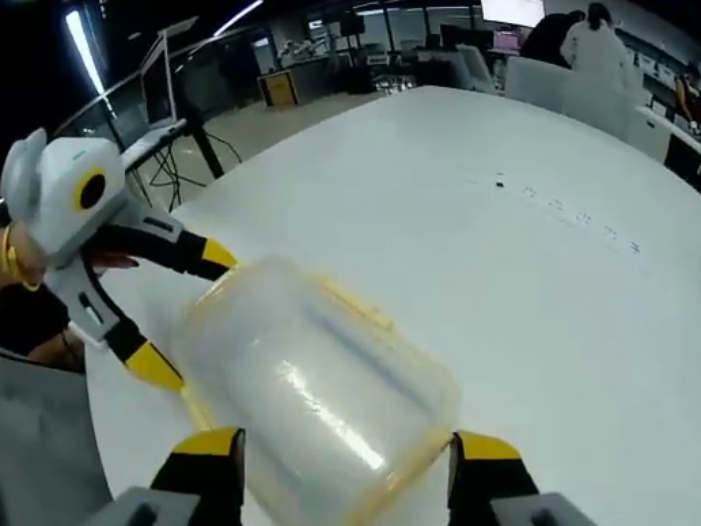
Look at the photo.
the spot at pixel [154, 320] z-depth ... 11 in
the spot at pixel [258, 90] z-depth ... 176 in
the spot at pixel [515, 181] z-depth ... 14 in
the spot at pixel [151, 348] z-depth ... 5 in
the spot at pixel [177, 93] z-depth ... 18 in
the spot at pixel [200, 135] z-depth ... 27 in
